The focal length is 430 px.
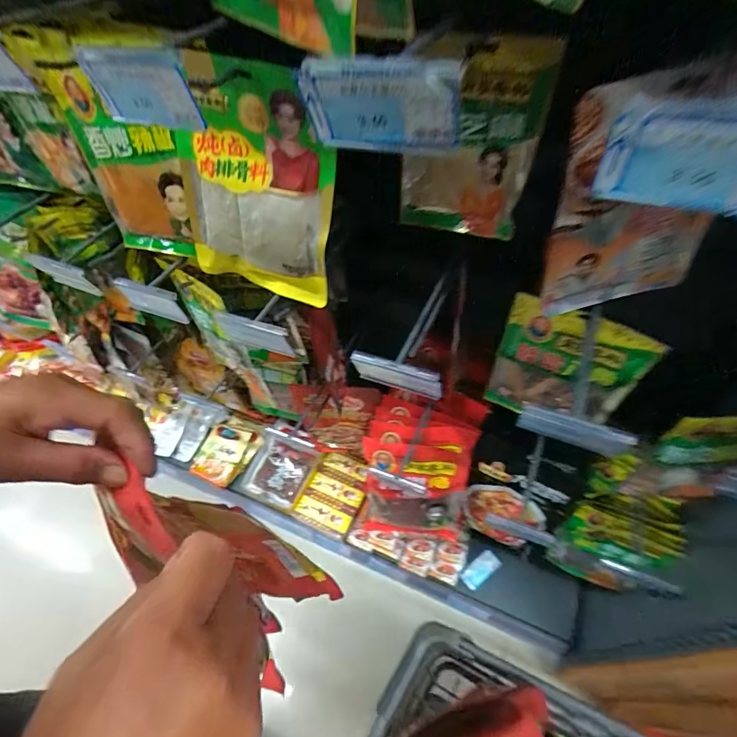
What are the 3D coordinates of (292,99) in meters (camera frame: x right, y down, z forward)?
(-0.056, -0.199, 0.318)

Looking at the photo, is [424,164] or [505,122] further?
[424,164]

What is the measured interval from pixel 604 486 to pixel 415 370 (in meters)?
0.438

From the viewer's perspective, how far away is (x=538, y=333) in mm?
506

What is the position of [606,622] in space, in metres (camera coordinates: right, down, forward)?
(0.418, 0.446, 0.752)

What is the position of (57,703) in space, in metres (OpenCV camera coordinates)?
(-0.117, 0.126, 0.162)

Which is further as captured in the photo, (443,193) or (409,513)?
(409,513)

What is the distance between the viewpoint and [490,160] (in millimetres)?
391

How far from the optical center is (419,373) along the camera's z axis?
1.246 ft

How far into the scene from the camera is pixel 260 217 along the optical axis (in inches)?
16.04

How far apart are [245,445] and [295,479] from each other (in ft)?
0.505

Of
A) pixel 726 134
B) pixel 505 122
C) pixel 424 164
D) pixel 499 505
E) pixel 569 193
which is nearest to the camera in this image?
pixel 726 134

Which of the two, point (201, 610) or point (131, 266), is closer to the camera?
point (201, 610)

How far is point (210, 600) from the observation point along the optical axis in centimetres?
18.7

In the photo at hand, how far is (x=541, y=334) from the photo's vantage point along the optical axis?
504 mm

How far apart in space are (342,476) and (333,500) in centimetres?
5.7

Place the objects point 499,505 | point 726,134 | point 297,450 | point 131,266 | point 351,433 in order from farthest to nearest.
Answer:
point 297,450, point 351,433, point 499,505, point 131,266, point 726,134

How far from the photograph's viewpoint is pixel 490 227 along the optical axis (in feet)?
1.485

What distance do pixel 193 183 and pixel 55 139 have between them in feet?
0.820

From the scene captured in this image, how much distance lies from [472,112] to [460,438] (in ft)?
1.461

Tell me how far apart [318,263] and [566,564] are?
1.940 feet

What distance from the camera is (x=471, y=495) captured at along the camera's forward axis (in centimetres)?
71.8

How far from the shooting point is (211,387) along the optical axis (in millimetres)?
954
